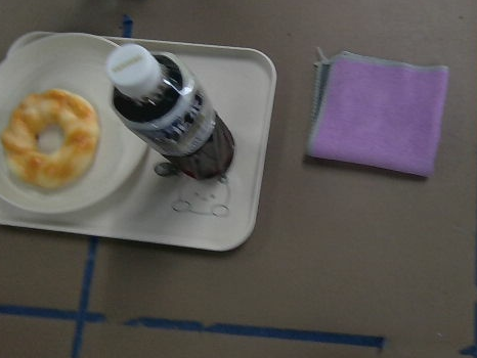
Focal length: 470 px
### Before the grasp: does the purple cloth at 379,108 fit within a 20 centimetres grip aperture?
yes

